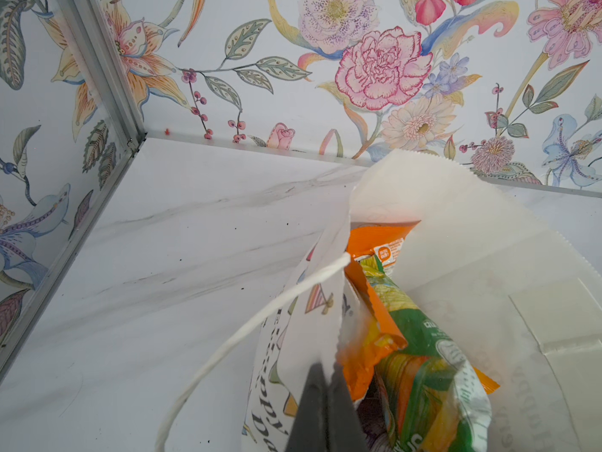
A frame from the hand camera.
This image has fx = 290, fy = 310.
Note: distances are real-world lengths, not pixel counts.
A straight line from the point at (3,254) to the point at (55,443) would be 21.8 centimetres long.
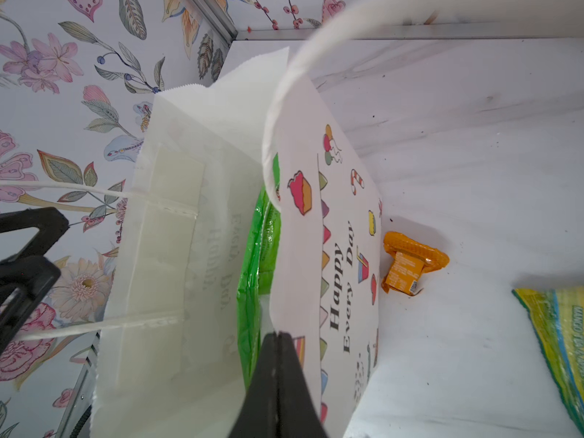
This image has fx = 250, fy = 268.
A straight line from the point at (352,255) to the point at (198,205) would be 12.4 centimetres long.
